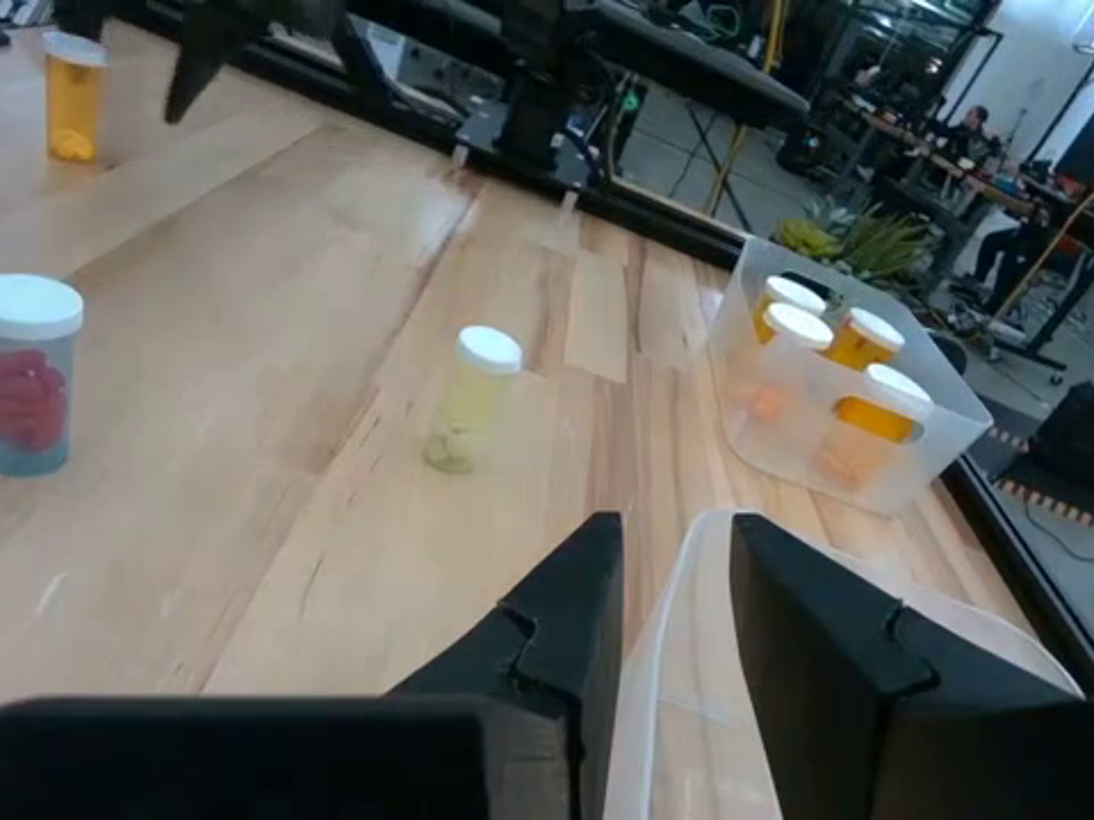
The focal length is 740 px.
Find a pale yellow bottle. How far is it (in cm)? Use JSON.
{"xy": [491, 354], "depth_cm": 30.1}
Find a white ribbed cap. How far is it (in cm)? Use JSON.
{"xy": [794, 322], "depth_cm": 46.6}
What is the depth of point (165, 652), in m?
0.21
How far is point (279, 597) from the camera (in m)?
0.24
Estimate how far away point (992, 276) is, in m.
4.22
